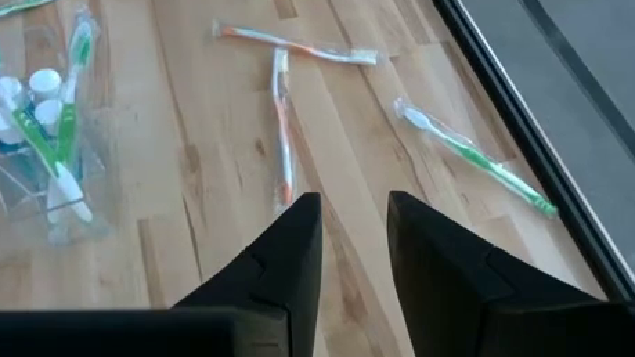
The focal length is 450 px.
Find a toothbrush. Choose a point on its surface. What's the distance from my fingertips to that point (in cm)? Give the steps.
Where the fingertips would meet: at (363, 216), depth ≈ 10.9 cm
Toothbrush: at (462, 147), depth ≈ 47.5 cm
Ahead = object depth - fingertip depth = 47.5 - 10.9 = 36.6 cm
Right of the fingertips ≈ 14.1 cm
Down from the fingertips ≈ -1.1 cm
Distance = √(ahead² + right² + down²) = √(36.6² + 14.1² + (-1.1)²) = 39.2 cm
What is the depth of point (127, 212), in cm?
41.1
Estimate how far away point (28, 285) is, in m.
0.371
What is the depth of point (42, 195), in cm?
40.7
